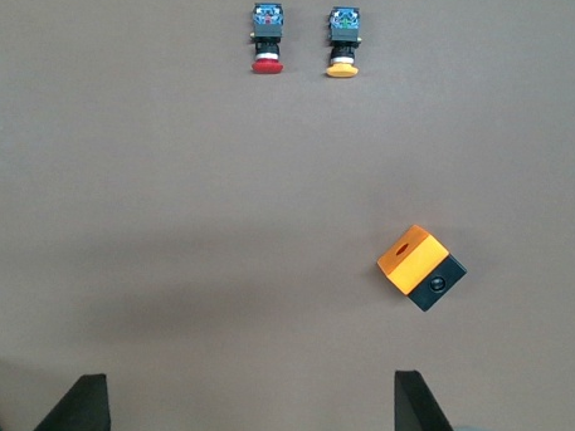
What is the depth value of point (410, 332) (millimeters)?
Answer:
Maybe 667 mm.
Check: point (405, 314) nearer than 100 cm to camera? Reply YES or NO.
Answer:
YES.
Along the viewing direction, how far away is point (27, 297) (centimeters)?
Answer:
Roughly 66.3 cm from the viewpoint.
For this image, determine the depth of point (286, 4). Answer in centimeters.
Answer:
That's 60.2 cm.
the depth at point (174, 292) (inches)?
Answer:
I'd estimate 26.0 in.
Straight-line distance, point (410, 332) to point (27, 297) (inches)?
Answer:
That's roughly 20.7 in.
